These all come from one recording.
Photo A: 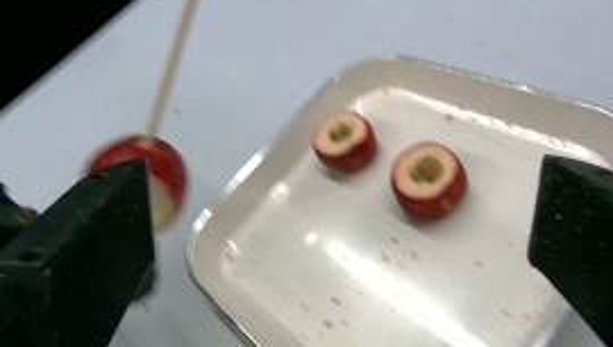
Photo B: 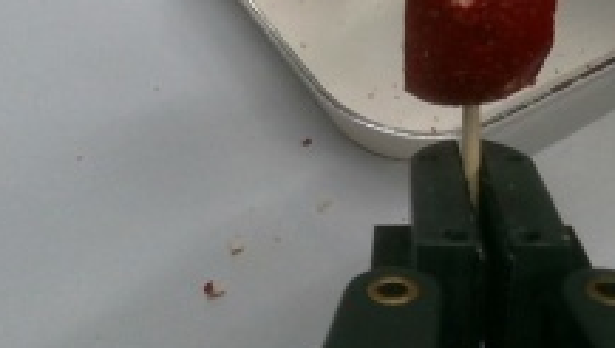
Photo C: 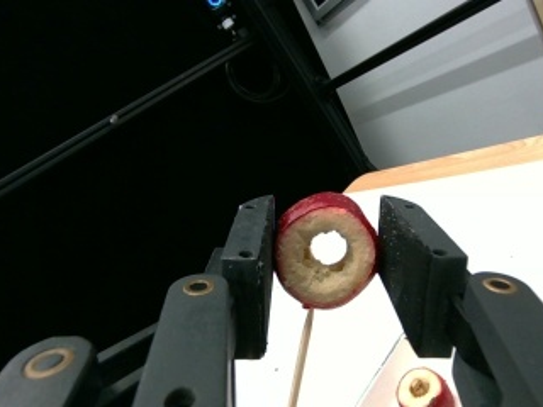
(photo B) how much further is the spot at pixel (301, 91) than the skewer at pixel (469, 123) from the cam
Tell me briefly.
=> Close to 0.085 m.
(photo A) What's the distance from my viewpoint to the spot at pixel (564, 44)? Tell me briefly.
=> It's about 0.238 m away.
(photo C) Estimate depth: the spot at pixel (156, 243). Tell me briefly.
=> Approximately 1.262 m.
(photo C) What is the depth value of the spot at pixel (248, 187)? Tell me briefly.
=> It's 1.442 m away.
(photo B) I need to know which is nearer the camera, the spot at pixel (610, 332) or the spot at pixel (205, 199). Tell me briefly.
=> The spot at pixel (610, 332) is in front.
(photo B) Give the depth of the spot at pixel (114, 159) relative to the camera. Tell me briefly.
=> About 0.157 m.
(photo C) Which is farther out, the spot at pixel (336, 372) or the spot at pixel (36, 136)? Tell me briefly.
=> The spot at pixel (36, 136) sits farther back.
